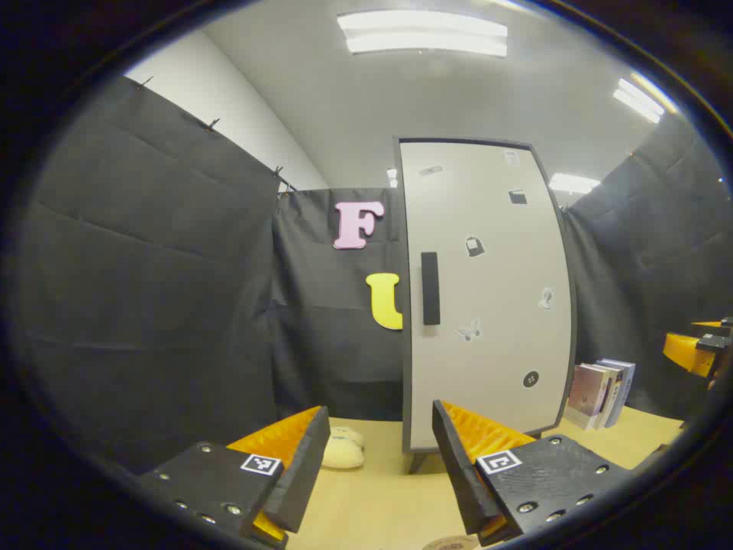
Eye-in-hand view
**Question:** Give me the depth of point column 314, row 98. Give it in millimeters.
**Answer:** About 1735 millimeters

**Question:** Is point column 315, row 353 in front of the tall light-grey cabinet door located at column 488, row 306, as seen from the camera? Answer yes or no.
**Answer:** No

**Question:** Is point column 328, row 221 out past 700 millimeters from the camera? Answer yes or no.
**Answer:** Yes

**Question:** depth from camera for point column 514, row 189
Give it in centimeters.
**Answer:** About 51.2 centimeters

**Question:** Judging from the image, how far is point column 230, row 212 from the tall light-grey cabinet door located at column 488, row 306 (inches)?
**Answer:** About 44.9 inches

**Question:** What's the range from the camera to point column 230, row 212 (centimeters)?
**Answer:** About 100.9 centimeters

